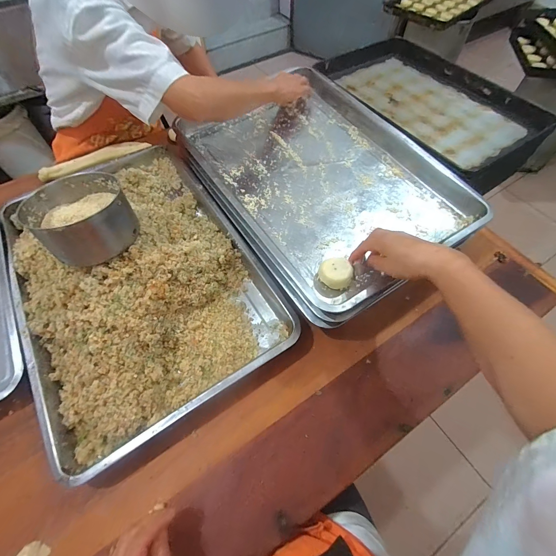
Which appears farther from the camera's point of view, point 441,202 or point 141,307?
point 441,202

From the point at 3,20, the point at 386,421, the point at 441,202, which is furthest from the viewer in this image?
the point at 3,20

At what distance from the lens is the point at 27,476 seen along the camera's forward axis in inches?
15.33

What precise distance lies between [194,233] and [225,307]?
14.9 cm

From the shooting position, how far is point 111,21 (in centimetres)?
45.3

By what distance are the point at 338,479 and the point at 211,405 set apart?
210 mm

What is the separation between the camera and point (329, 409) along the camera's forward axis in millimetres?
435

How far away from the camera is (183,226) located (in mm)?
548

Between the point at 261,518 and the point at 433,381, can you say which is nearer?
the point at 261,518

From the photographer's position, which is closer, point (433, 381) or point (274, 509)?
point (274, 509)

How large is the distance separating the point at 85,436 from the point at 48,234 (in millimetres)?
289

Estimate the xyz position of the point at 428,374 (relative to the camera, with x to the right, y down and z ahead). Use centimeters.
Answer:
(24.7, 15.8, 46.4)

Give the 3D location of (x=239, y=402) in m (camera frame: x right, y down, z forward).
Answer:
(-0.061, 0.197, 0.449)

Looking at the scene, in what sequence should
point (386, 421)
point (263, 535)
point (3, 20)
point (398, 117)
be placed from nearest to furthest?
point (263, 535), point (386, 421), point (398, 117), point (3, 20)

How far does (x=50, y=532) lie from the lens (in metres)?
0.373

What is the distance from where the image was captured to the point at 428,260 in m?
0.349

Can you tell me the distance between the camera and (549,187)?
162.0cm

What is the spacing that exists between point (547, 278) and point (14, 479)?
36.09 inches

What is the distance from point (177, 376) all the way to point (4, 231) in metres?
0.476

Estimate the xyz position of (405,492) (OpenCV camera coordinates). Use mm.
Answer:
(415, 700, 925)

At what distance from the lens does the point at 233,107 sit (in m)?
0.575

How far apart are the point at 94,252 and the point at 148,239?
8.1 cm

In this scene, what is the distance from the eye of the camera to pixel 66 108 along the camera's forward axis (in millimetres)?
645
